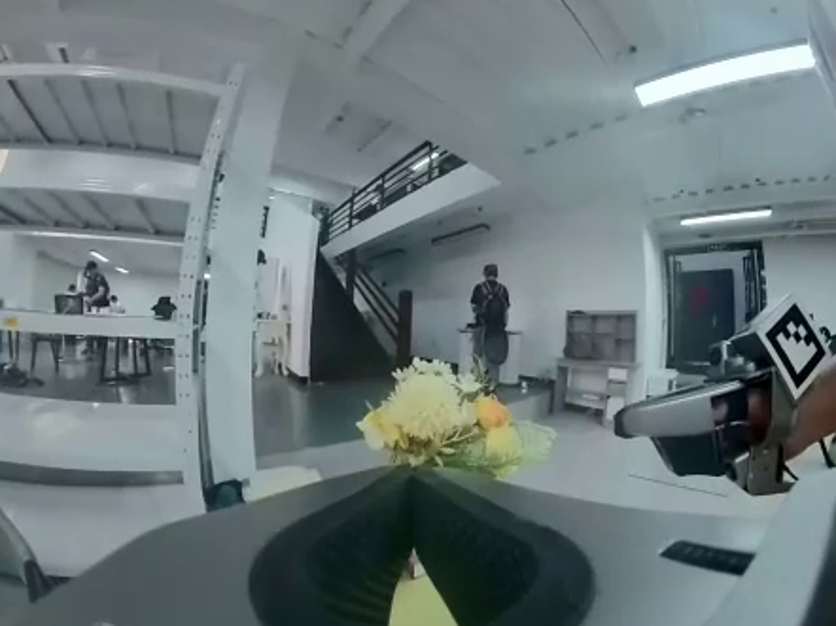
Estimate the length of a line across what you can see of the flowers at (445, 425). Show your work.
True size ≈ 13.0 cm
Opposite edges: (393, 388), (512, 473)
Size in pixels = √((512 − 393)² + (473 − 388)²) = 146 px
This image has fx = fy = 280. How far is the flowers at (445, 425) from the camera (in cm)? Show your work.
Distance = focal length × true size / size in pixels = 280 × 13.0 / 146 = 24.9 cm
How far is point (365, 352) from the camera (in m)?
4.54
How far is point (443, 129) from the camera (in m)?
2.14
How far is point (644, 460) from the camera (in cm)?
186.1
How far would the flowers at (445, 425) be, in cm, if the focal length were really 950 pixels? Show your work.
Distance = focal length × true size / size in pixels = 950 × 13.0 / 146 = 84.6 cm
